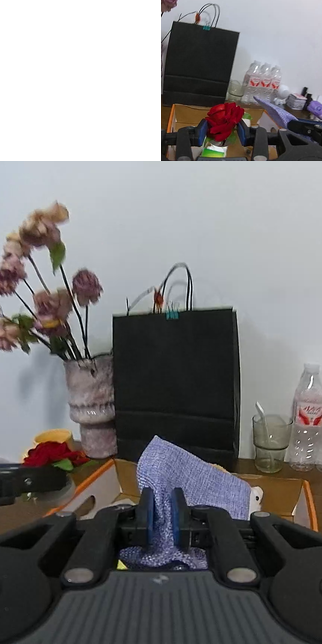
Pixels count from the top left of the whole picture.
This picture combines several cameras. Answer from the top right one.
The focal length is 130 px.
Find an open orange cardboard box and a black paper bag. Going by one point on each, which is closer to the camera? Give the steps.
Open orange cardboard box: at (171, 121), depth ≈ 30.7 cm
Black paper bag: at (198, 70), depth ≈ 48.0 cm
Depths: 30.7 < 48.0
Closer: open orange cardboard box
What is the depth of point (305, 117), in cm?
64.3
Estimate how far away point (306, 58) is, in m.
0.687
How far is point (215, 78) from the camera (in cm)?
50.1
